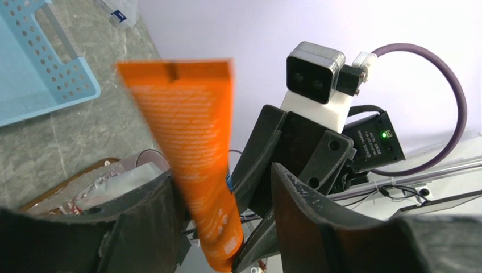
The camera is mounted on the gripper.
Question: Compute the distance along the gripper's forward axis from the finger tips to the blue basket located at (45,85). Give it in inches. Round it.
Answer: 9 in

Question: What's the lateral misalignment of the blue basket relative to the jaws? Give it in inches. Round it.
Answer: Left 12 in

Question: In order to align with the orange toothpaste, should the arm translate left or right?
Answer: Left

